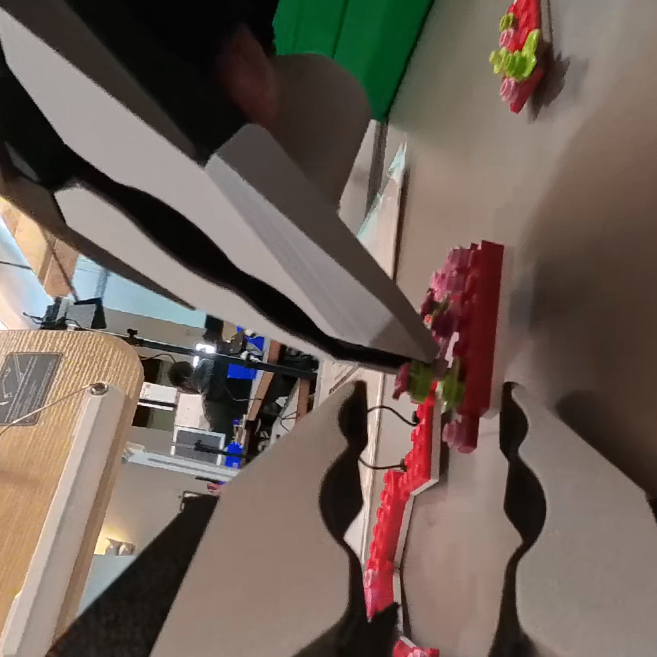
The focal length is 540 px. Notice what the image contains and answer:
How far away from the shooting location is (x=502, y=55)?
201 mm

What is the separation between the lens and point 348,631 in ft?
0.213

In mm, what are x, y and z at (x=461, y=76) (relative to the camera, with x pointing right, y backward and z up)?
(70, -291, 118)

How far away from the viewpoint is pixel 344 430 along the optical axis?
0.112m

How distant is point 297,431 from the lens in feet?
0.367

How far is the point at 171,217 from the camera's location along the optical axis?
0.153 meters

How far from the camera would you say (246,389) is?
241.8 cm

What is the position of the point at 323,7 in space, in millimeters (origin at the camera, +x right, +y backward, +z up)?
(5, -401, 194)

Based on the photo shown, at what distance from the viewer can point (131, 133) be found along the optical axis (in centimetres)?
12.1

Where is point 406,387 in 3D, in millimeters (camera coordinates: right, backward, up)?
(21, -138, -17)

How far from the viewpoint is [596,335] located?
12.5 cm

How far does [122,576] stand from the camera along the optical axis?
79mm
